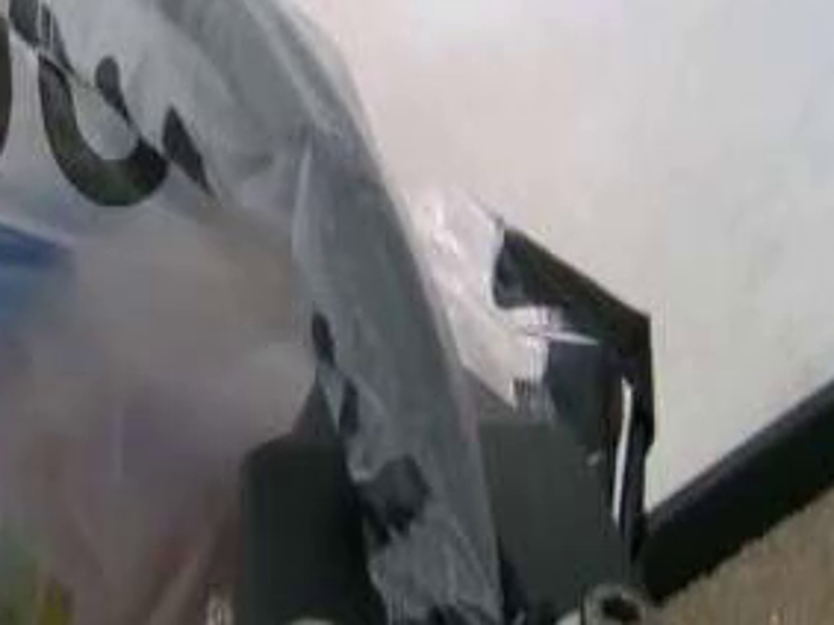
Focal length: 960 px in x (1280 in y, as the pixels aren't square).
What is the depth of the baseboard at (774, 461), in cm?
56.5
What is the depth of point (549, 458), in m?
0.114
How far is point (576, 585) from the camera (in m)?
0.098
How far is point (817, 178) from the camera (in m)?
0.508
